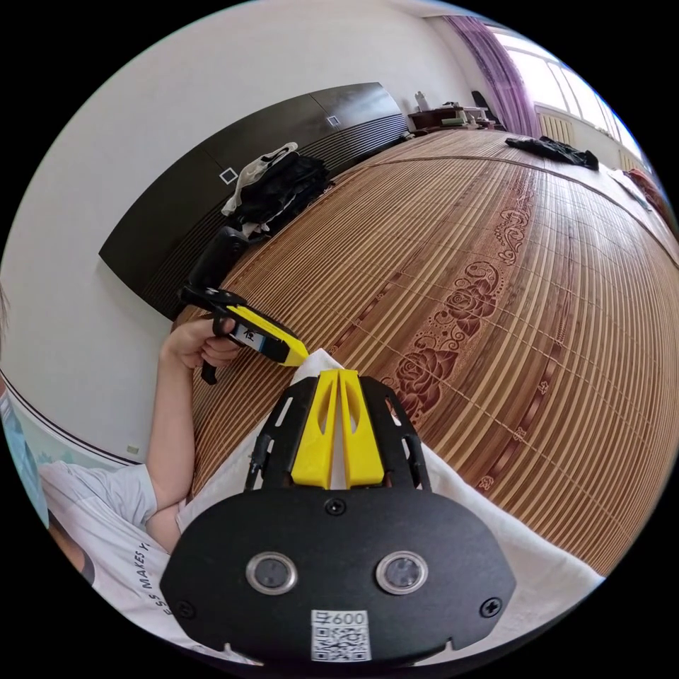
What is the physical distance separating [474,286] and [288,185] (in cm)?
75.6

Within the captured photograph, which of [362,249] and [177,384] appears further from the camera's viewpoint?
[362,249]

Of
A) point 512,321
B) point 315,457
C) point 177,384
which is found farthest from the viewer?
point 177,384

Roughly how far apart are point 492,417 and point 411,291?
181 mm

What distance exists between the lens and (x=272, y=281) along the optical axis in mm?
473

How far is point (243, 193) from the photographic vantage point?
0.581m

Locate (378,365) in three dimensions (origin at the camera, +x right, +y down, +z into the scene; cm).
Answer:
(4.2, 1.8, 22.2)

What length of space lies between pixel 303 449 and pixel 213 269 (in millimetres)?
251

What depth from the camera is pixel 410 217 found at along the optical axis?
0.341 m

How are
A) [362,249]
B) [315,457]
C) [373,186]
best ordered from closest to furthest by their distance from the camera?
[315,457] → [362,249] → [373,186]

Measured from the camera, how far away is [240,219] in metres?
0.628

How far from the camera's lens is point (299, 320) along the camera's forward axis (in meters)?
0.336

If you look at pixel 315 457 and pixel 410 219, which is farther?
pixel 410 219

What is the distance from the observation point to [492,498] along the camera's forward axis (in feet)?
0.356

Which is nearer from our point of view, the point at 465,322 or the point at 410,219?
the point at 465,322

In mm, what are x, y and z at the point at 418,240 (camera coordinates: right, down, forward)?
(130, -182, 293)

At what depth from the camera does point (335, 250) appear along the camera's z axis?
1.315 feet

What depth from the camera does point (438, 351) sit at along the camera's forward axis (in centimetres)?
19.4

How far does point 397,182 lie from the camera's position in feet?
1.562

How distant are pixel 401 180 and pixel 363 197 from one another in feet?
0.449

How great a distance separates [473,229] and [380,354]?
0.265 metres

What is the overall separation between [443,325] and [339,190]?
2.515 ft

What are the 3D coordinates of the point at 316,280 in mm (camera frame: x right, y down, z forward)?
(-47, -133, 372)
